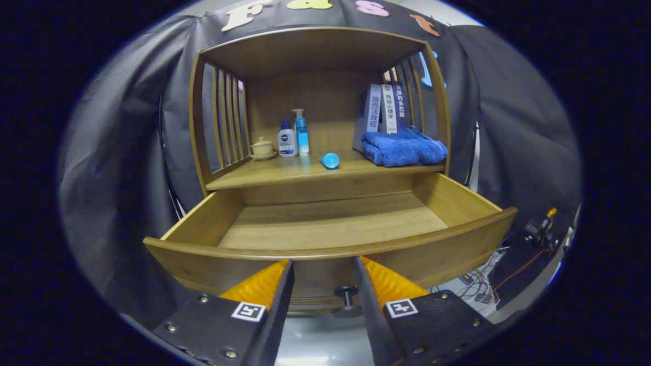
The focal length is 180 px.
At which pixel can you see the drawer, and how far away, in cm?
[331, 228], 36.6 cm

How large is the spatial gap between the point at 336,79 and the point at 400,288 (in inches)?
29.21

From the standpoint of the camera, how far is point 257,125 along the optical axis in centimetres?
62.6

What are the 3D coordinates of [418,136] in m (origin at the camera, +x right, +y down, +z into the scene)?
(0.245, -0.144, 0.414)

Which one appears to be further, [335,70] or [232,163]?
[335,70]

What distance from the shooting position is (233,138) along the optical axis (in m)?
0.492

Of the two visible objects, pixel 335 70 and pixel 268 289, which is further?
pixel 335 70

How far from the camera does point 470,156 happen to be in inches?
32.63

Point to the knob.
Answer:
(346, 293)

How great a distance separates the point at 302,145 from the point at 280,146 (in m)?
0.075

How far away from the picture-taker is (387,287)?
8.8 cm

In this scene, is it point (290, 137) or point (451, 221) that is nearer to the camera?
point (451, 221)

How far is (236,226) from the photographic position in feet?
1.277

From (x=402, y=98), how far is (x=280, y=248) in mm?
575

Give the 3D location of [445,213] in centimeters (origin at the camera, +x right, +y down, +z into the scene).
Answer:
(27.0, 7.3, 33.2)

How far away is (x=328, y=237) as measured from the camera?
13.31 inches

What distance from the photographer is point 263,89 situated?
1.897 feet

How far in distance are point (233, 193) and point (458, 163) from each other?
1.105 m

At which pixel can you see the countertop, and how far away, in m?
(298,173), 0.356 m

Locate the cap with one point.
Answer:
(330, 160)

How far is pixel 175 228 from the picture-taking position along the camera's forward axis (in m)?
0.187
